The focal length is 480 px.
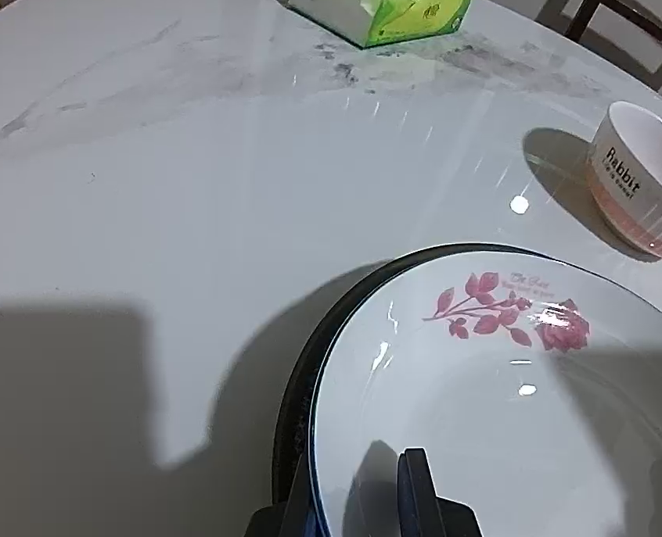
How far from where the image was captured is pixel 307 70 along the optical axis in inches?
12.52

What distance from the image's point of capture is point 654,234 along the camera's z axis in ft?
0.789

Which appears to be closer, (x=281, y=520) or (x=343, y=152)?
(x=281, y=520)

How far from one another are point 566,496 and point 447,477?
48mm

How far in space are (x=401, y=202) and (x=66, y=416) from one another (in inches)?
7.36

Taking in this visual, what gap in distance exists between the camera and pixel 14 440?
14.2 cm

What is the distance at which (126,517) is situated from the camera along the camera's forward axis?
136 millimetres

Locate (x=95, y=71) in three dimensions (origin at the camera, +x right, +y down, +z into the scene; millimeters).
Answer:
(-162, -141, 286)

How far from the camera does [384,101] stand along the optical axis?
311 millimetres

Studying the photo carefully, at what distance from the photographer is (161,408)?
0.530ft

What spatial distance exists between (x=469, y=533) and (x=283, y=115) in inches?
9.96

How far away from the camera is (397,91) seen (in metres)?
0.324

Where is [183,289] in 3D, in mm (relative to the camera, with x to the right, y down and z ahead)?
(-61, 8, 194)

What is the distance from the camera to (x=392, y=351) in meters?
0.144

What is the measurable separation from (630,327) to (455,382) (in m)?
0.080

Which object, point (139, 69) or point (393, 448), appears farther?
point (139, 69)

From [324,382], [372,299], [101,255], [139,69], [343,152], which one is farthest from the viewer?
[139,69]
